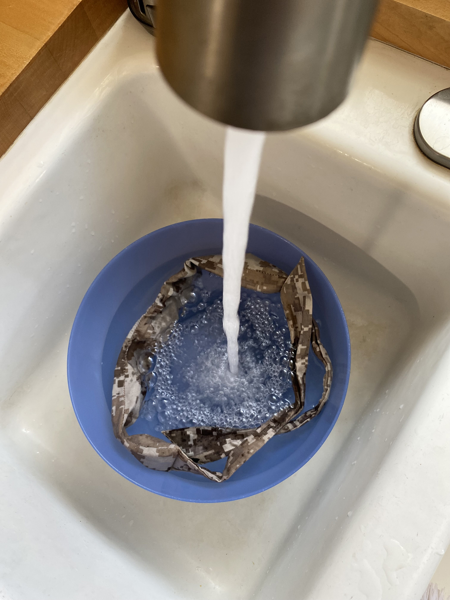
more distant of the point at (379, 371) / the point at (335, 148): The point at (379, 371)
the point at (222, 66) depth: 23.0 cm
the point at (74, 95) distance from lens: 47.1 cm
